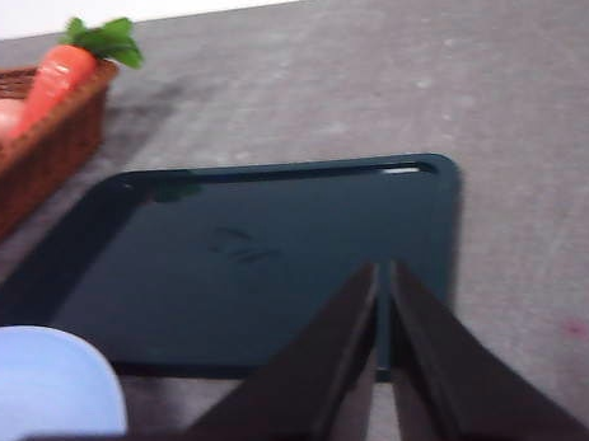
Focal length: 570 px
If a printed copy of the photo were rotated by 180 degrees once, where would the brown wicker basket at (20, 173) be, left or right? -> right
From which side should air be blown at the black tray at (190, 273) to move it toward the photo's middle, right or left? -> left
